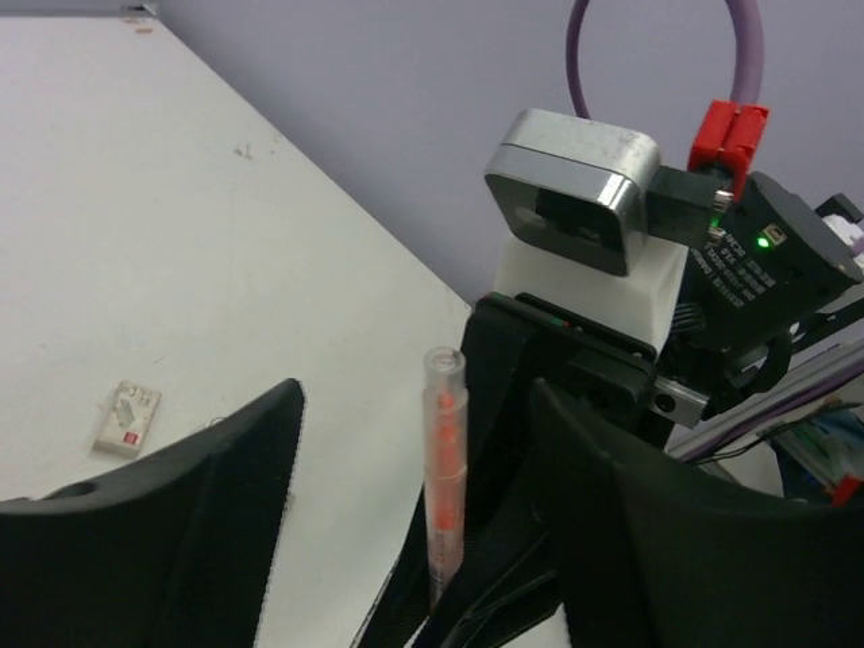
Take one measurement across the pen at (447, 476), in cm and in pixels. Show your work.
True size: about 1.2 cm
Edge pixels: (424, 476), (466, 476)
Size in pixels = 466 - 424 = 42 px
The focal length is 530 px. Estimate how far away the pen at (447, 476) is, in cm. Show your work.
Distance = focal length * true size / size in pixels = 530 * 1.2 / 42 = 15.1 cm
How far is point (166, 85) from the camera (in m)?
0.68
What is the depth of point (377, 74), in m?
0.71
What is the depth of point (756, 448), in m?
1.04
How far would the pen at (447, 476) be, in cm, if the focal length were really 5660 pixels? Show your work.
Distance = focal length * true size / size in pixels = 5660 * 1.2 / 42 = 161.7 cm
